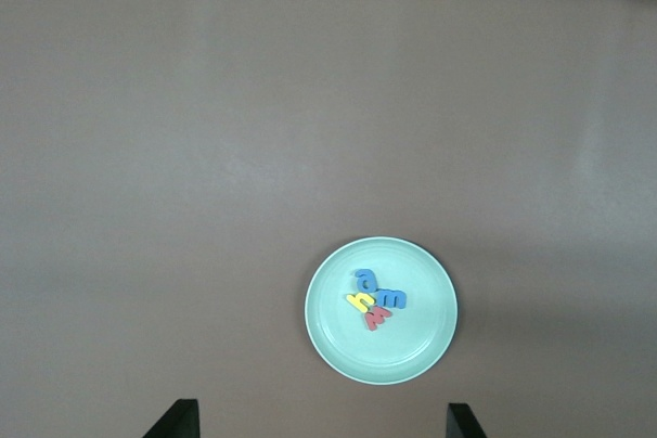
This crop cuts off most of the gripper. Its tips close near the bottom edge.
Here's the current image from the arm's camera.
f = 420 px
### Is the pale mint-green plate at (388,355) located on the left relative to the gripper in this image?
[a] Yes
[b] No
[b]

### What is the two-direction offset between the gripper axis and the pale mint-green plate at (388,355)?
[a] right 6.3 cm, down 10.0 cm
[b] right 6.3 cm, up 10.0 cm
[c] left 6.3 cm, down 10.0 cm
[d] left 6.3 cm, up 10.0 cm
[a]

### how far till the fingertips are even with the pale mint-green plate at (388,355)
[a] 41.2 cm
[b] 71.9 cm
[a]

